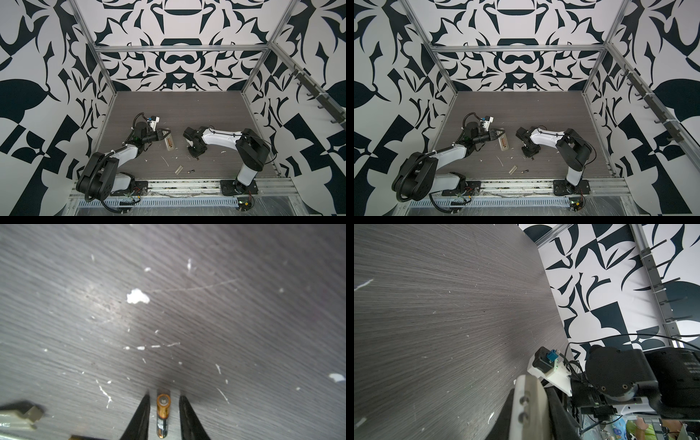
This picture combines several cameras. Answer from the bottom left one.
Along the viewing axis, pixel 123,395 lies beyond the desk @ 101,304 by 0.032 meters.
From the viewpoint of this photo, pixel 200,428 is 0.062 meters away.
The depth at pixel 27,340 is 0.073 meters.
